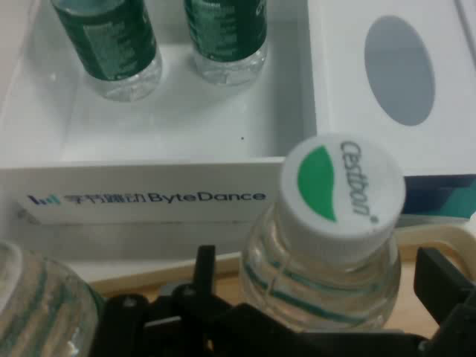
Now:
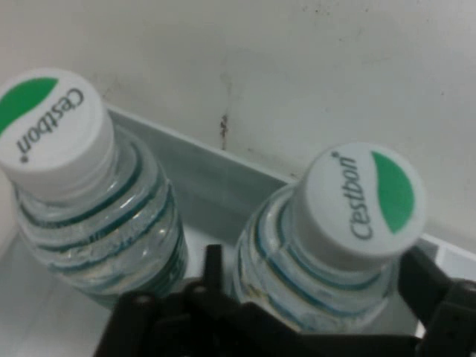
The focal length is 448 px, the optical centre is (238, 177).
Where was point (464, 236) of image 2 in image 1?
out of view
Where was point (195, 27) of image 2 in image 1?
out of view
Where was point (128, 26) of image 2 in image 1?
out of view
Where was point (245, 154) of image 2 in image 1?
out of view
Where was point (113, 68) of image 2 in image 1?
out of view
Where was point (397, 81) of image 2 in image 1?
out of view
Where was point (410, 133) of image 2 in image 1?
out of view
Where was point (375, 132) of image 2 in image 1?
out of view
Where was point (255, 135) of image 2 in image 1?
out of view
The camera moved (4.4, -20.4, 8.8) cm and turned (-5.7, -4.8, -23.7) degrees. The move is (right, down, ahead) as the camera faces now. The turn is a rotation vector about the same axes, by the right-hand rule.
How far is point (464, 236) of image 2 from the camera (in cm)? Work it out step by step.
In image 1: out of view, so can't triangulate
Depth ≈ 31.2 cm
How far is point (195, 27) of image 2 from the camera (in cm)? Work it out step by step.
In image 1: out of view, so can't triangulate
Depth ≈ 37.4 cm
